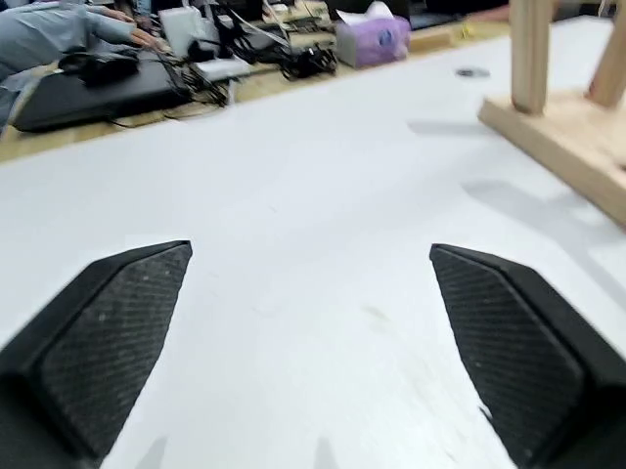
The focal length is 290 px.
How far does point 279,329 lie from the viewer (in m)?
0.20

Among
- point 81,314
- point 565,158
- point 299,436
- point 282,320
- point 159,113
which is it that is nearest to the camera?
point 81,314

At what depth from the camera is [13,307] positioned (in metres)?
0.23

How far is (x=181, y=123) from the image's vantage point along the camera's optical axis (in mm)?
474

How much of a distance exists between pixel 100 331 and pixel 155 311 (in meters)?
0.02

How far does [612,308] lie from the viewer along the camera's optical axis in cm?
19.6

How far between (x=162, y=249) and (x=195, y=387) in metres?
0.12

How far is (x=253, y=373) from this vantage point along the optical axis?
0.18m

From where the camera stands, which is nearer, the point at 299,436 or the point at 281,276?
the point at 299,436

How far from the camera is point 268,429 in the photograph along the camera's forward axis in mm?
158

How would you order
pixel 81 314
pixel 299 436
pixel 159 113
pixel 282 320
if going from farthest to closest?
pixel 159 113, pixel 282 320, pixel 299 436, pixel 81 314

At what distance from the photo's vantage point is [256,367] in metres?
0.18

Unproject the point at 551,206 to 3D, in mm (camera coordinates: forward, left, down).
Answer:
(270, -218, -32)

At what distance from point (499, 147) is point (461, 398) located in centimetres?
31.0

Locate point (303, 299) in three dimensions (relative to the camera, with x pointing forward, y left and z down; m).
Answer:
(0.217, 0.006, 0.042)

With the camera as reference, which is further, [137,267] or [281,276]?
[281,276]

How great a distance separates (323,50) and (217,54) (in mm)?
215

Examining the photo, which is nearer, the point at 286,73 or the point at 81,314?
the point at 81,314

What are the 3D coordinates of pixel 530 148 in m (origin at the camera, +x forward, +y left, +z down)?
(0.328, -0.242, -0.104)

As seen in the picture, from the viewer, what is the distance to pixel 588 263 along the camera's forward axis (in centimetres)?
22.2

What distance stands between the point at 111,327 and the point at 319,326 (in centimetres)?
15.0

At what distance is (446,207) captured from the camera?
11.21 inches
